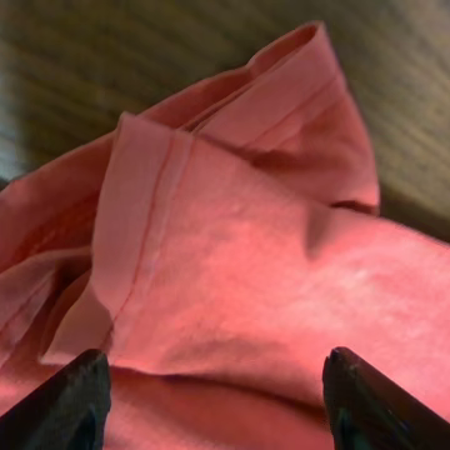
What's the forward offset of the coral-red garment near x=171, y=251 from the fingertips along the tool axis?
0.029 m
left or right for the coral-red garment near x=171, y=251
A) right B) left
B
